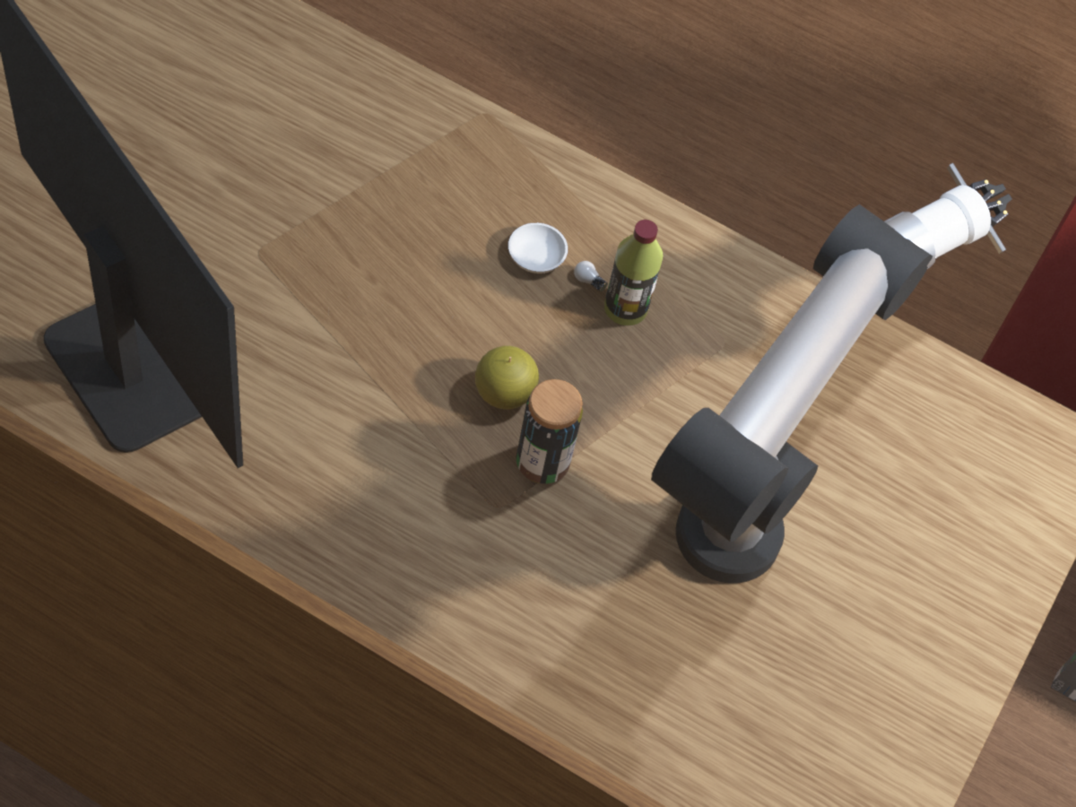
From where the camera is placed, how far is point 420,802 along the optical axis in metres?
2.190

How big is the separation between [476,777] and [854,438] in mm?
761

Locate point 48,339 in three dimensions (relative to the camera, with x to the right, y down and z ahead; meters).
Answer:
(-0.634, -0.083, 2.429)

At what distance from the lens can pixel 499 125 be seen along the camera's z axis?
8.870ft

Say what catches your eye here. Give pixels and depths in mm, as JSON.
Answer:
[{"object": "bulb", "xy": [589, 275], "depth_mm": 2554}, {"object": "bowl", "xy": [538, 247], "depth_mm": 2593}]

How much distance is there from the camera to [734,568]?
91.85 inches

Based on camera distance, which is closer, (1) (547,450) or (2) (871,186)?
(1) (547,450)

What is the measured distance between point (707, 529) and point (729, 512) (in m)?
0.324

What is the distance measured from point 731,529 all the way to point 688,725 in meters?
0.341

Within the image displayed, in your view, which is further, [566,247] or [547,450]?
[566,247]

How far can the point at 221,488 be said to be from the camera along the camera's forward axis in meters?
2.355

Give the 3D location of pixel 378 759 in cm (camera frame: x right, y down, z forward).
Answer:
(-18.3, 40.9, 215.6)

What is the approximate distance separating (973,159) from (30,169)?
2.150 metres

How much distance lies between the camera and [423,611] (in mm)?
2297

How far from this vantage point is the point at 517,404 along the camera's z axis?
7.946 feet

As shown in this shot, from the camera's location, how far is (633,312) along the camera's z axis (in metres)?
2.519

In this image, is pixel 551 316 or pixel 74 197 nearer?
pixel 74 197

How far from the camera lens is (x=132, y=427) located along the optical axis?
237.5 cm
